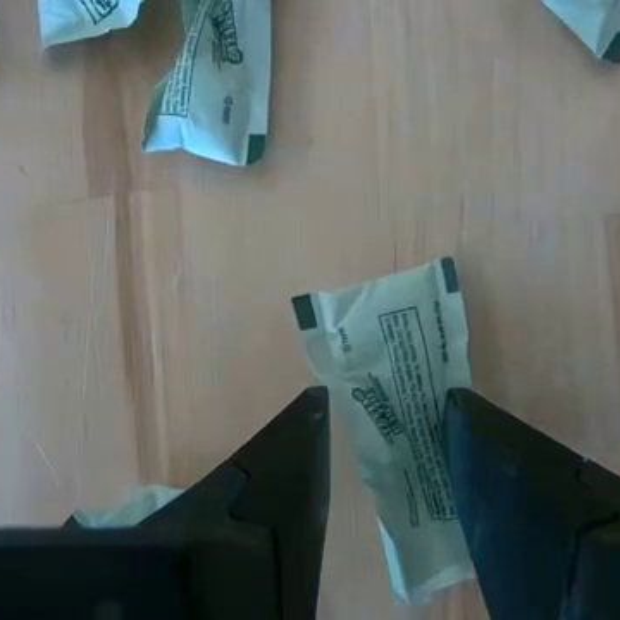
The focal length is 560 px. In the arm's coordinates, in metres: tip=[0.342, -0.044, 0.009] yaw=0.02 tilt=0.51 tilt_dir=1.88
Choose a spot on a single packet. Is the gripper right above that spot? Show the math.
Single packet: at (396, 352)
Where the gripper would land: (391, 412)
Gap right in the picture ~ 0.001 m
Gap up in the picture ~ 0.012 m
Picture right, in the arm's axes = (cos(yaw), sin(yaw)) = (cos(0.02), sin(0.02)) = (1.000, 0.020)
Picture up, in the arm's axes = (-sin(yaw), cos(yaw)) = (-0.020, 1.000)
Move = gap right * picture right + gap up * picture up = 0.001 * (1.000, 0.020) + 0.012 * (-0.020, 1.000) = (0.001, 0.012) m
Goal = tip + move = (0.342, -0.044) + (0.001, 0.012) = (0.343, -0.032) m
Length of the move = sqrt(0.001**2 + 0.012**2) = 0.012 m
Lined up (within 0.02 m)? 0.012 < 0.02, so yes
